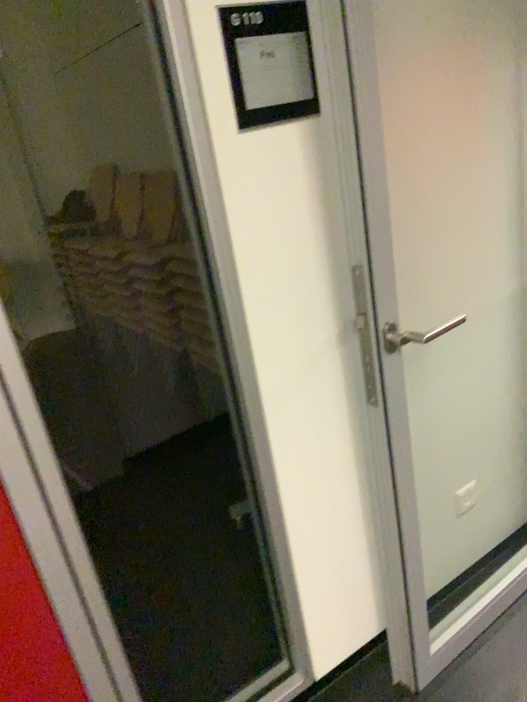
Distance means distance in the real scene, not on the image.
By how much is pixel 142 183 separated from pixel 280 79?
1.67 m

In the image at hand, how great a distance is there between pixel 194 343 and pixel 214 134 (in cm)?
213

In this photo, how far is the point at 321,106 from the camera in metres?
1.13

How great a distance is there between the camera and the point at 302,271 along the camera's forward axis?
1294mm

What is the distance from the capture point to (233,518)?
7.99 ft

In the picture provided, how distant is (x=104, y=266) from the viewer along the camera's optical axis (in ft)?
8.79

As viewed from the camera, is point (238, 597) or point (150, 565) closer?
point (238, 597)

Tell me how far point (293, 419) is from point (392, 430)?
228 millimetres

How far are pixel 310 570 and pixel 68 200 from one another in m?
1.84

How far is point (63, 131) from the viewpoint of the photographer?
2432 mm

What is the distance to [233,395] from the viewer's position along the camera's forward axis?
128cm

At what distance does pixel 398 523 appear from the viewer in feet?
4.82

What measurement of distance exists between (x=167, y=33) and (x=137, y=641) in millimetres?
1768

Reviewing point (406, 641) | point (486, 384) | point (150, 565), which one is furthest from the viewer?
point (150, 565)

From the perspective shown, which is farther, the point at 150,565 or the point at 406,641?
the point at 150,565

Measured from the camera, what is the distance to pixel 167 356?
120 inches

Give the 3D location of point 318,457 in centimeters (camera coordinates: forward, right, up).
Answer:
(144, 14, -28)

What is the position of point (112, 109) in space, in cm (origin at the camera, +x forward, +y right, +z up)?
(256, -65, 102)

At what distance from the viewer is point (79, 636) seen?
1174 millimetres

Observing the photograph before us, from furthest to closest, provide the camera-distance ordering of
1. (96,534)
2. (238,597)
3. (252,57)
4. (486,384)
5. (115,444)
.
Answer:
(115,444) > (96,534) > (238,597) > (486,384) > (252,57)

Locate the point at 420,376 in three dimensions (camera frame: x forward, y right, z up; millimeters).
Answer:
(1589, 428, -88)

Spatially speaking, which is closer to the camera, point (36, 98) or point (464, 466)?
point (464, 466)

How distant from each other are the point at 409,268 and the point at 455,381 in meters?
0.41
